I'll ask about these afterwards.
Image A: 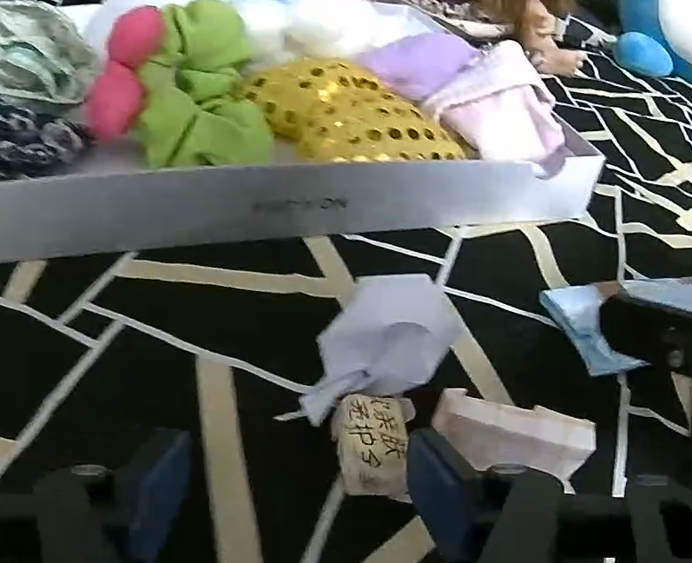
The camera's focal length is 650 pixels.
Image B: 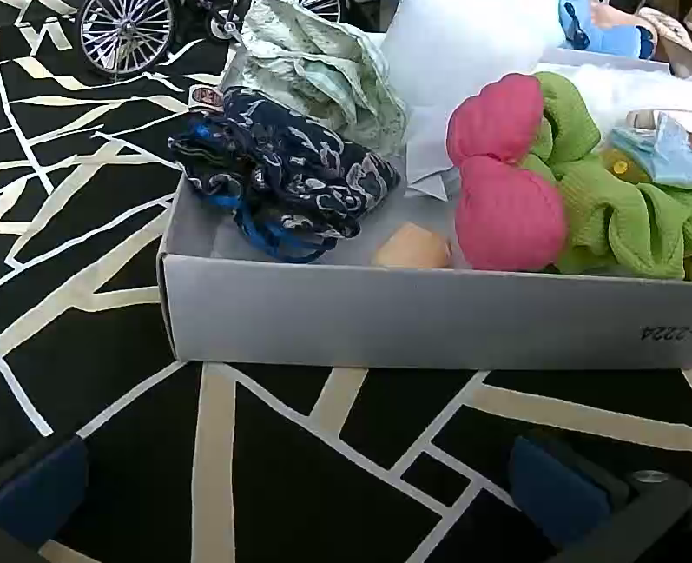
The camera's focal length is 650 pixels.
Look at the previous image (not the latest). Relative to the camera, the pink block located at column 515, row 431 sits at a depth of 0.157 meters.
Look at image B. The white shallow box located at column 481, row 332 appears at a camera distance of 0.174 meters.
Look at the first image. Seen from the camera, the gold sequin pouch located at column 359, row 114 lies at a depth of 0.277 meters.
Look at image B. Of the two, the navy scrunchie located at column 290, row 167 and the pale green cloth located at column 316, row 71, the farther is the pale green cloth.
